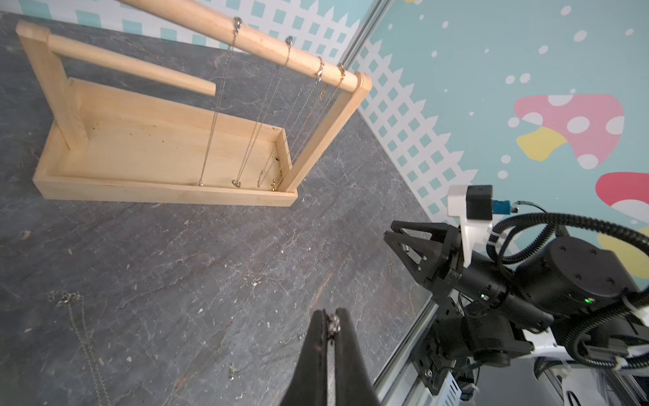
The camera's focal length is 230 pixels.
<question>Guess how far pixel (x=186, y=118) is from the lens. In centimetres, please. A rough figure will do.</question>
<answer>38 cm.</answer>
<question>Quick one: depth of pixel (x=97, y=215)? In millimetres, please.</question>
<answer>Estimated at 272 mm.</answer>
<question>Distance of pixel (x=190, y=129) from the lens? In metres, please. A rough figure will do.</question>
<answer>Roughly 0.39 m.</answer>
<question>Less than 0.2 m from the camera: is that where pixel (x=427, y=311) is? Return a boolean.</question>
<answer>false</answer>
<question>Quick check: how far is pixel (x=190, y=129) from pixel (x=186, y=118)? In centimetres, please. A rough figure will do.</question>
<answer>Looks like 2 cm.</answer>
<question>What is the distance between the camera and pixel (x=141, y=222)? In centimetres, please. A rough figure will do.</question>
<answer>Its depth is about 29 cm.</answer>
